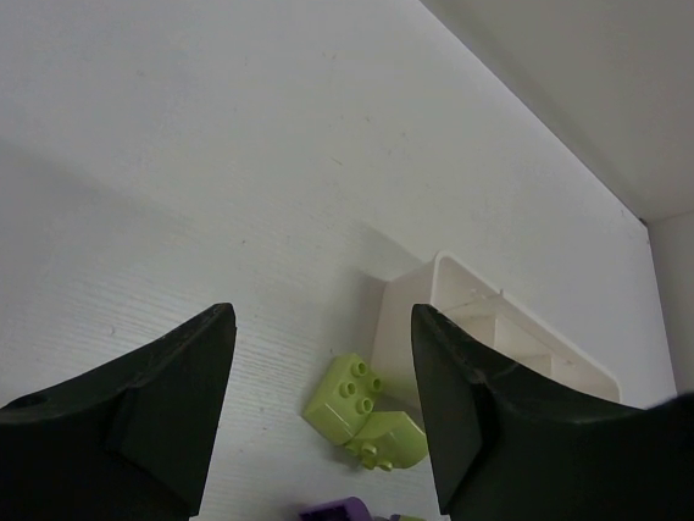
Give me the depth of the tray at 492,328. (in mm) No need to be exact. about 380 mm
What's the distance from my viewpoint to the lime-green brick at 364,411? (in mm) No need to be exact. about 295 mm
what is distance of the point at 206,336 to the camera
(in mm) No need to be exact. about 116 mm
